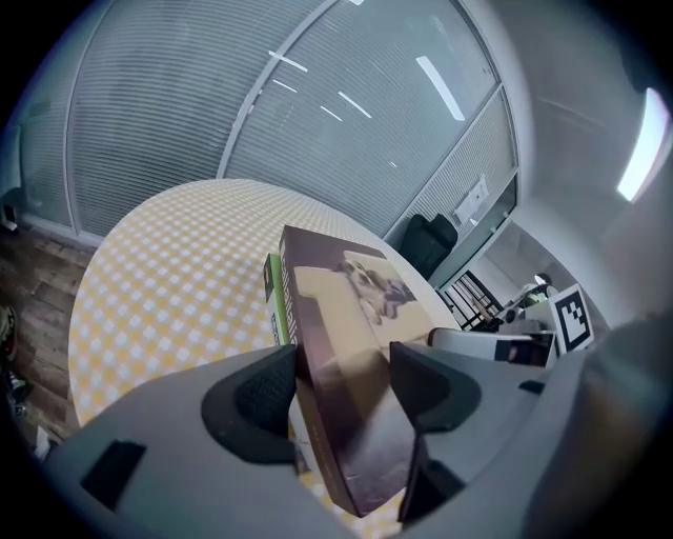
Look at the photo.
Q: Point x=198, y=192 or the green book at x=274, y=303: which one is farther away from the camera?
A: Point x=198, y=192
Q: How far does the camera sit from point x=391, y=332?
A: About 12.5 centimeters
Q: What's the distance to the brown book at x=351, y=326 from the camera position?
A: About 10.8 centimeters
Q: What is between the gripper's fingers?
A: A brown book with a picture on its cover is between the gripper's fingers.
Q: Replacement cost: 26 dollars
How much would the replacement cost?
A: 26 dollars
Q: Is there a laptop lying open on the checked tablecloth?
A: No, there isn't.
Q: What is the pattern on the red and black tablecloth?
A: It's checked, but yellow and white.
